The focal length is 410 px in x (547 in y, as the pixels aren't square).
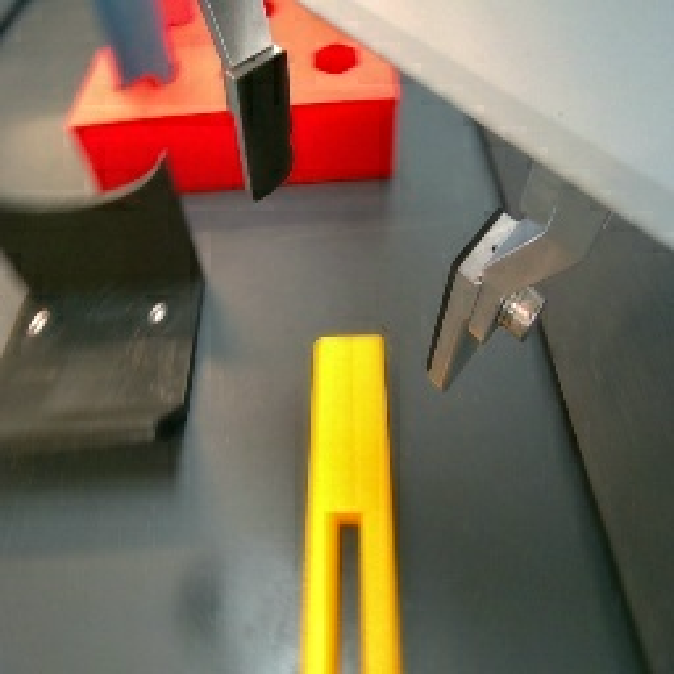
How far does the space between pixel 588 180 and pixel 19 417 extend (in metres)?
0.276

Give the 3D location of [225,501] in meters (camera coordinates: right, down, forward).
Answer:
(-0.053, 0.063, 0.209)

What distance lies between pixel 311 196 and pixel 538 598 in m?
0.236

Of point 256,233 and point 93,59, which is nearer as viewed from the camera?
point 256,233

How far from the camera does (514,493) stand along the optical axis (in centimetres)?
20.2

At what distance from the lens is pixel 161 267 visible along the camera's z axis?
0.260 metres

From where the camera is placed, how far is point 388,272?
0.271 meters

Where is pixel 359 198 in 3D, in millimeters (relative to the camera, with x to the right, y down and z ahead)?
(22, -77, 305)

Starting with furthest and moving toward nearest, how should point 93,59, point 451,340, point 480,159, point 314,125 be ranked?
point 93,59 → point 480,159 → point 314,125 → point 451,340

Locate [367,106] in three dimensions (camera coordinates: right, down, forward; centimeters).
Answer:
(2.6, -11.7, 27.8)

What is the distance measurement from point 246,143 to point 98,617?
173mm

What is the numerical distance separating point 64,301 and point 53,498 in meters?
0.100

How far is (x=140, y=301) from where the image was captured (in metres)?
0.262

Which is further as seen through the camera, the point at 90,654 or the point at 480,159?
the point at 480,159

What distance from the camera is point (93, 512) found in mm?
210

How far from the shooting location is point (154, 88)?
0.973ft

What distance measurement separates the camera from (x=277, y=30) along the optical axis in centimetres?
32.6

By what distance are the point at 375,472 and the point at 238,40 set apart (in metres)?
0.146

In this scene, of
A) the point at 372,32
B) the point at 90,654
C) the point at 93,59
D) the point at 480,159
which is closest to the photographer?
the point at 372,32

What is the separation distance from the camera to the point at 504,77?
0.210 feet

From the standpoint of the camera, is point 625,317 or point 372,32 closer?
point 372,32

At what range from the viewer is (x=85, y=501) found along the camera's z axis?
0.213 m

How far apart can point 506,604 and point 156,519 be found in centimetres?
16.9
